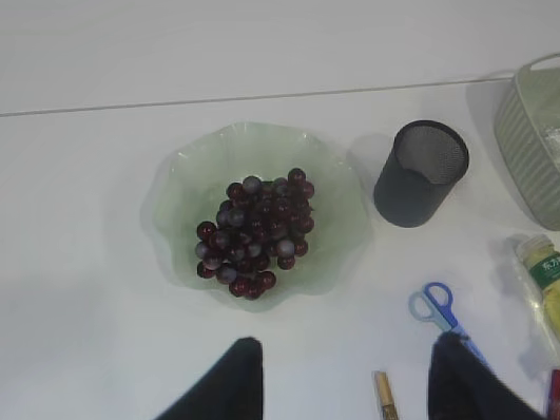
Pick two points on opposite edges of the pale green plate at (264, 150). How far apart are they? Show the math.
Actual span ≈ 21.4 cm
Opposite edges: (166, 240), (360, 185)
Span in pixels = √((360 - 166)² + (240 - 185)²) = 202 px
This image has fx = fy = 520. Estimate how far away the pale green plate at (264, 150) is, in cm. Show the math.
Depth = focal length · actual span / span in pixels = 520 · 21.4 / 202 = 55.1 cm
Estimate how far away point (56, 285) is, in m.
0.531
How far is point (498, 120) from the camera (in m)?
0.695
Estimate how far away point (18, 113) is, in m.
0.607
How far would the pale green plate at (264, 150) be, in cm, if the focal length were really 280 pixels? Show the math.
Depth = focal length · actual span / span in pixels = 280 · 21.4 / 202 = 29.7 cm
